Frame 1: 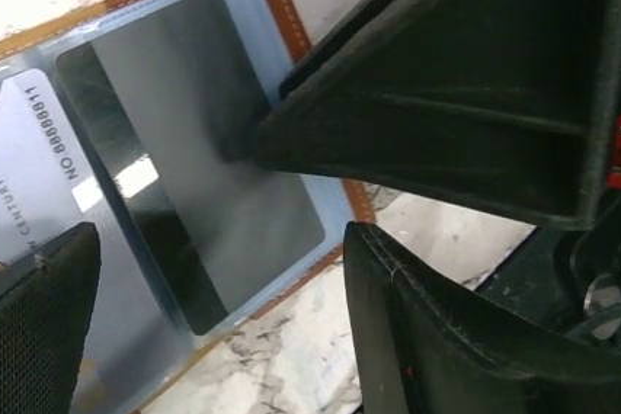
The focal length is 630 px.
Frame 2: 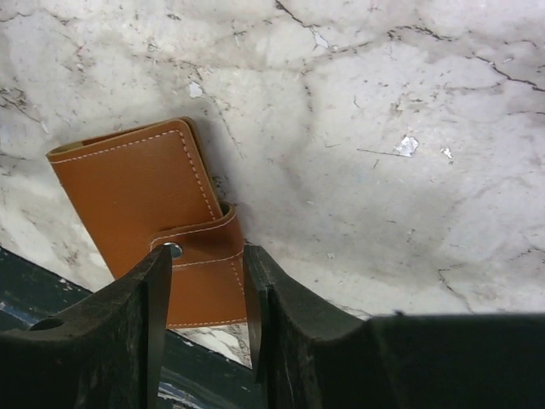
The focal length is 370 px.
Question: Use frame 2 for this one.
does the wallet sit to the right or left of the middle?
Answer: left

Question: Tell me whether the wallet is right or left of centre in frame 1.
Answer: left

